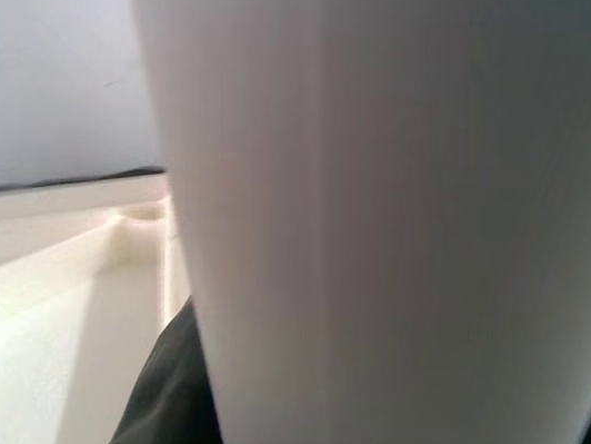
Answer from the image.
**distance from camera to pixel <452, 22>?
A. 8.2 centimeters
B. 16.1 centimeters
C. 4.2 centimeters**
C

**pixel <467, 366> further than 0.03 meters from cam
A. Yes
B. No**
A

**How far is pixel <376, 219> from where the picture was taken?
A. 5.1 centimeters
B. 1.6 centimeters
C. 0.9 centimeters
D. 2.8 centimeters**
A

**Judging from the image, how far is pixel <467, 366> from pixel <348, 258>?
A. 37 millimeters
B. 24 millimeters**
B

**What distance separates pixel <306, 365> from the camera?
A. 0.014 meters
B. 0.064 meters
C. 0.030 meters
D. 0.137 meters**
B

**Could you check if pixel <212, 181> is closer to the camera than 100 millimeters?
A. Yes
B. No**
A

